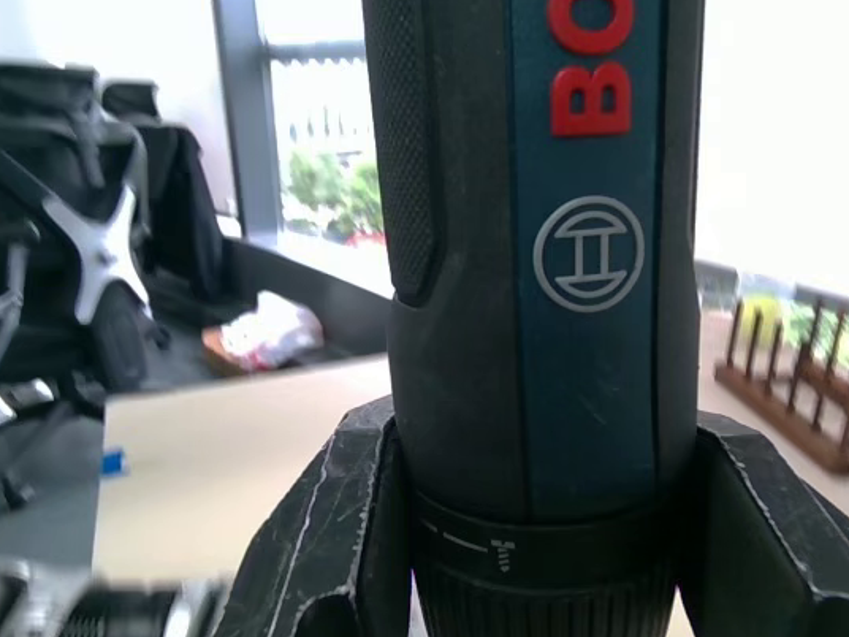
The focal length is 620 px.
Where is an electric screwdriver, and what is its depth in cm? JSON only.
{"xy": [536, 92], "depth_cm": 5.9}
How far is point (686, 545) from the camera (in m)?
0.08
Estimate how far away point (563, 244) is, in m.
0.06
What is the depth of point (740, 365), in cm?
68.4
